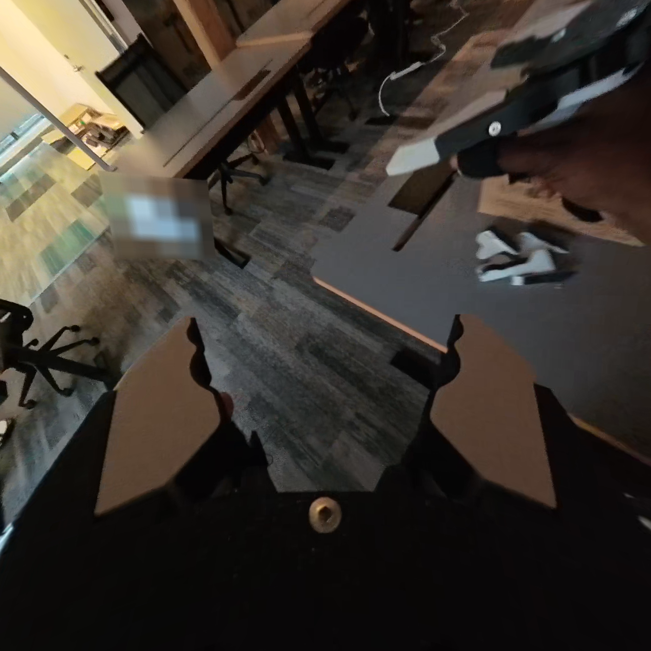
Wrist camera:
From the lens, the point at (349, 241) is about 71 cm away.
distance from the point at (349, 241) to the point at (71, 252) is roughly 383 cm
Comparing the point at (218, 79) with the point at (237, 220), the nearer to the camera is the point at (218, 79).
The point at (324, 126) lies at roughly 245 cm from the camera.
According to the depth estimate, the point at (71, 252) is 309 cm from the camera.
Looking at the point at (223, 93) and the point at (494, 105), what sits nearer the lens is the point at (494, 105).
